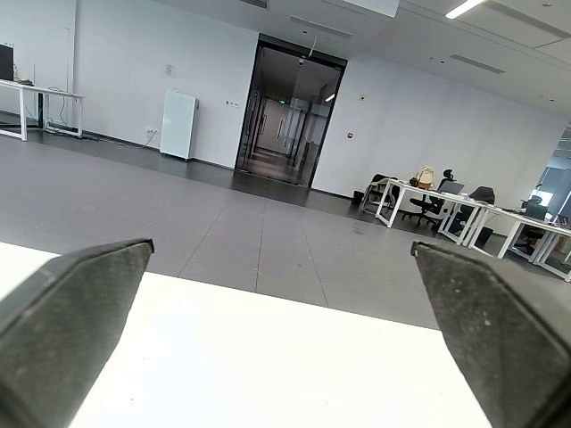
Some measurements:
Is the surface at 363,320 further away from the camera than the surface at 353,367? yes
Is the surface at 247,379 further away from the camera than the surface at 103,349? yes
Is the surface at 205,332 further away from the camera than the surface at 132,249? yes
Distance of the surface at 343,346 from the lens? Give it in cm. Around 34.2 centimetres.
